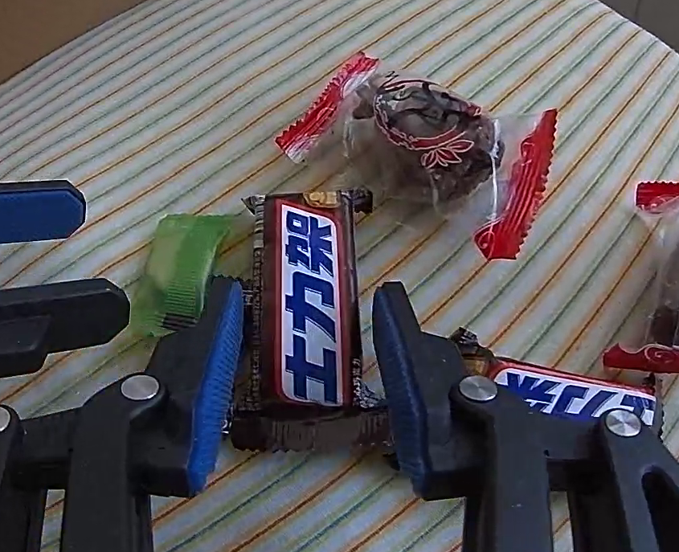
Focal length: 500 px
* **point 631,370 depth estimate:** 0.135 meters
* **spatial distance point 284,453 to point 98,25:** 0.208 meters
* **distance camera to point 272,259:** 0.131 meters
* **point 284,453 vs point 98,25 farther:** point 98,25
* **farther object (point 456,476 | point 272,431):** point 272,431
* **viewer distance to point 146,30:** 0.196 meters
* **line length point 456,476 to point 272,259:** 0.077 meters
